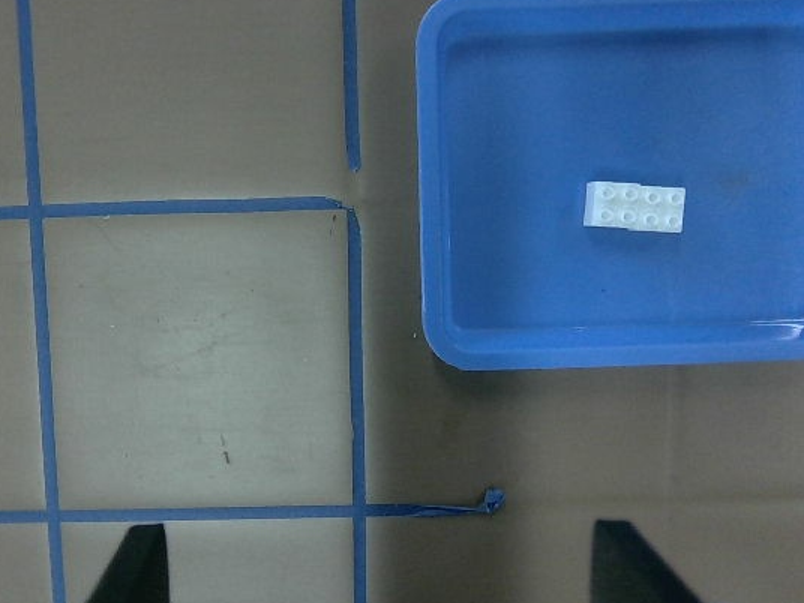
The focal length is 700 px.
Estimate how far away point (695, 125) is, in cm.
51.1
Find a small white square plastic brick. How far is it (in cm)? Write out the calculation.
Position in the image: (630, 206)
Edges: (585, 203), (683, 210)
Span in the image = sqrt((683 - 585)^2 + (210 - 203)^2) = 98 px
Physical span ≈ 6.9 cm
Depth = focal length * physical span / span in the image = 700 * 6.9 / 98 = 49.3 cm
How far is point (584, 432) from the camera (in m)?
0.535
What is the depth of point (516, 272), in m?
0.523
